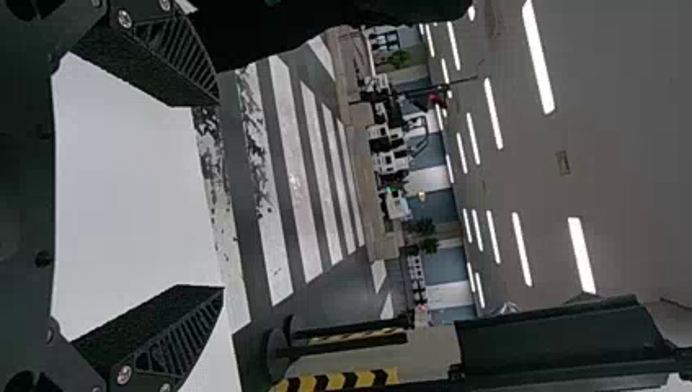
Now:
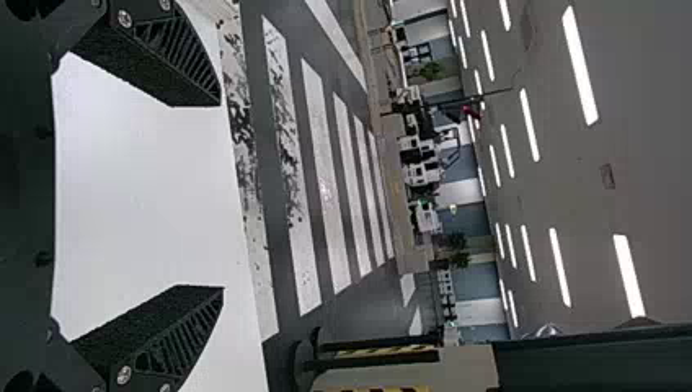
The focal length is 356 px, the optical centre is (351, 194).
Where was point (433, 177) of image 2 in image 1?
[402, 165]
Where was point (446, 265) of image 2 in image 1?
[416, 251]
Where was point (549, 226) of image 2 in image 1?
[512, 210]
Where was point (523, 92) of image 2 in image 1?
[487, 80]
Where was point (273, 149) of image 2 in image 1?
[240, 140]
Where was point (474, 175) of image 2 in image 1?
[442, 162]
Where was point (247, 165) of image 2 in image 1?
[213, 157]
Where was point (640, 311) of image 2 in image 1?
[591, 286]
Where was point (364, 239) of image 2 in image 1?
[335, 228]
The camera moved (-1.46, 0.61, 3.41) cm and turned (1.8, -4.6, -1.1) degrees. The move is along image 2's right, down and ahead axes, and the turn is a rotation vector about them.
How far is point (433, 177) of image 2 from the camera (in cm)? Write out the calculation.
Same point in image 1: (402, 165)
Lens distortion: small
Corrected for the turn = (402, 165) rotated by (-1.8, 4.6, 1.1) degrees = (432, 177)
Disparity in x = 432 - 433 = -1 px, too small to triangulate
Estimated depth ≈ 994.4 cm
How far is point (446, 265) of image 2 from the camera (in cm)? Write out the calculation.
Same point in image 1: (416, 251)
Lens distortion: small
Corrected for the turn = (416, 251) rotated by (-1.8, 4.6, 1.1) degrees = (445, 265)
Disparity in x = 445 - 446 = -1 px, too small to triangulate
Estimated depth ≈ 1438.3 cm
